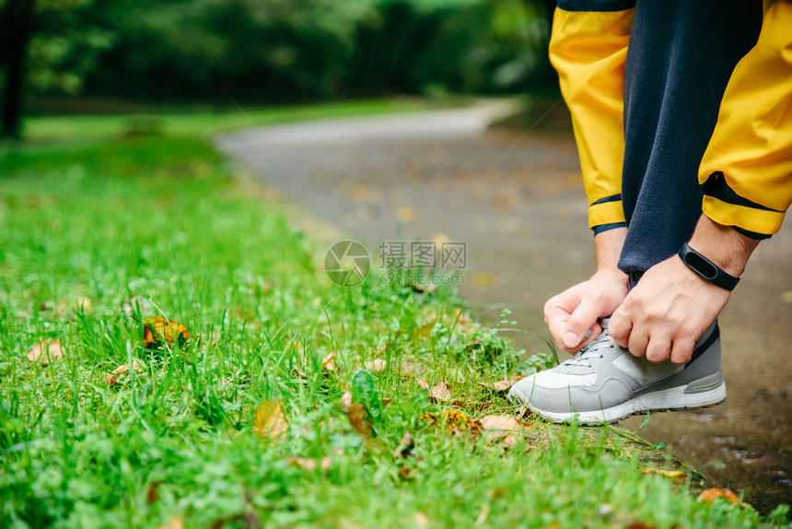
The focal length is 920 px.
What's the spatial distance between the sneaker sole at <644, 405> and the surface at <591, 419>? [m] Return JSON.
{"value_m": 0.09}

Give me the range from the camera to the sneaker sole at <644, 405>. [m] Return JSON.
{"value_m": 1.23}

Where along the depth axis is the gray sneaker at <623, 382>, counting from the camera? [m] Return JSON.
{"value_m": 1.21}

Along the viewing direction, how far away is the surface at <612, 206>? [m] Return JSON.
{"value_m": 1.31}

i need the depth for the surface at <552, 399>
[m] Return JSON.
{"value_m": 1.20}

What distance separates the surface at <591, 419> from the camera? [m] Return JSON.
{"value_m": 1.19}

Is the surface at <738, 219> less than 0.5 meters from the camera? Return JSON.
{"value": false}

